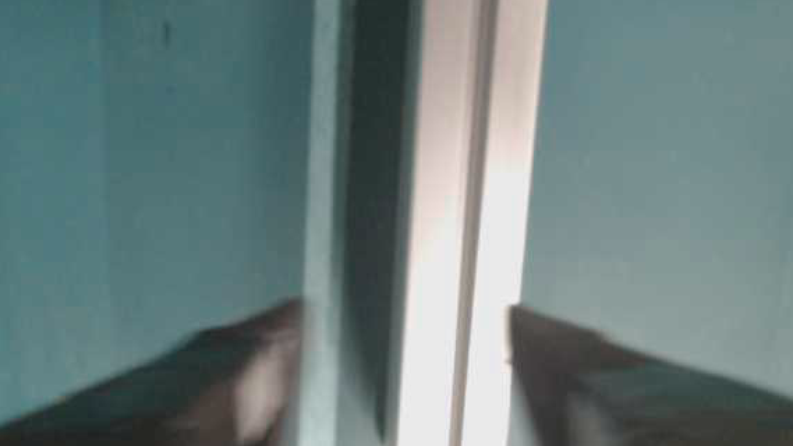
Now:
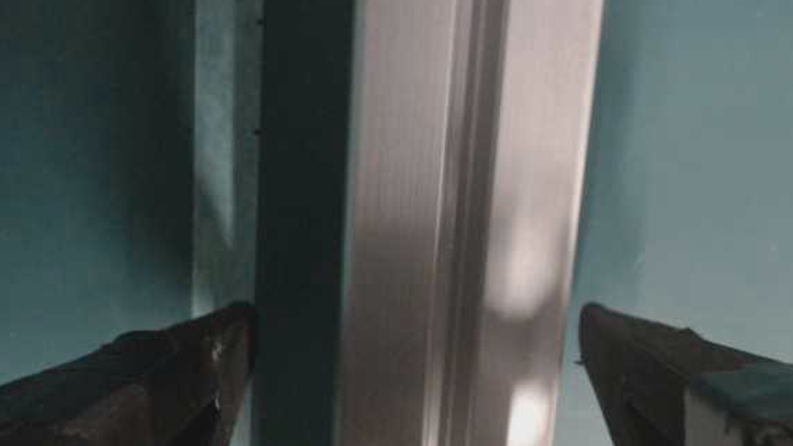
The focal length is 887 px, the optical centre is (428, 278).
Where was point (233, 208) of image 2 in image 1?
[335, 131]
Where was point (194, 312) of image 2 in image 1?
[309, 197]
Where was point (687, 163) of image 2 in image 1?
[621, 104]
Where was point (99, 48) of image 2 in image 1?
[256, 30]
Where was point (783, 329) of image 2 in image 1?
[686, 213]
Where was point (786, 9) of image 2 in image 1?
[682, 5]
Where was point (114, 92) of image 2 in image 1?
[264, 57]
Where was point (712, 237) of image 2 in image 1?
[638, 152]
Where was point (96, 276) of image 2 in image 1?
[249, 173]
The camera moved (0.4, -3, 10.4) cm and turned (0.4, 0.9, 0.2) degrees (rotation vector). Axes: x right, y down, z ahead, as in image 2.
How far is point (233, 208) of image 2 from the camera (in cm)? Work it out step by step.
In image 1: (335, 131)
Lens distortion: small
Corrected for the turn = (335, 131) rotated by (-0.4, -0.9, -0.2) degrees = (321, 137)
Disparity in x = 321 - 233 = 88 px
Pixels from centre = 321 - 428 = -107 px
Depth = (focal length × move right - pixels from centre × move ahead) / disparity = (887 × 0.4 - (-107) × 10.4) / 88 = (354.8 - (-1112.8)) / 88 = 1467.6 / 88 = 16.7 cm
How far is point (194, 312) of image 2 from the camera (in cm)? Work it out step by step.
In image 1: (309, 197)
Lens distortion: small
Corrected for the turn = (309, 197) rotated by (-0.4, -0.9, -0.2) degrees = (295, 204)
Disparity in y = 204 - 312 = -108 px
Pixels from centre = 204 - 278 = -74 px
Depth = (focal length × move down - pixels from centre × move ahead) / disparity = (887 × (-3) - (-74) × 10.4) / (-108) = (-2661 - (-769.6)) / (-108) = -1891.4 / (-108) = 17.5 cm
